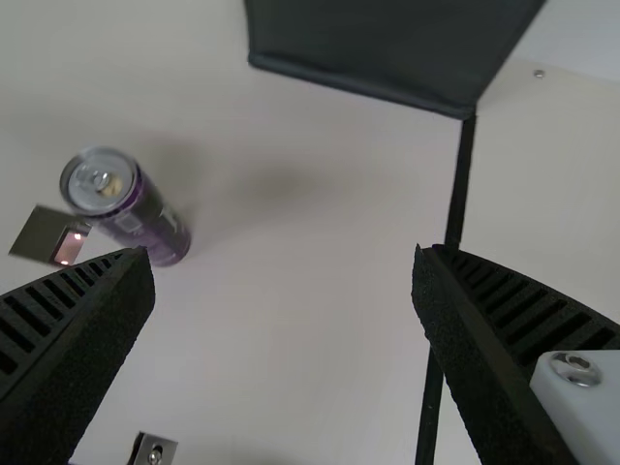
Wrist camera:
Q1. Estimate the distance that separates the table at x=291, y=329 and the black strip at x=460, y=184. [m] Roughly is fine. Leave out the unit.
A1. 0.26

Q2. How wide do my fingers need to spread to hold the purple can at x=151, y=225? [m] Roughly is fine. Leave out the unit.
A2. 0.06

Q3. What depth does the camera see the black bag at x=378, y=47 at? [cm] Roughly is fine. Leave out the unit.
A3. 42

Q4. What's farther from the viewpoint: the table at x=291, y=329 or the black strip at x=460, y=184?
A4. black strip

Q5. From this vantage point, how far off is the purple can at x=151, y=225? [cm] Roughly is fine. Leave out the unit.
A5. 31

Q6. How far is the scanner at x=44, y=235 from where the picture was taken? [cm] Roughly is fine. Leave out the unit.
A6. 41

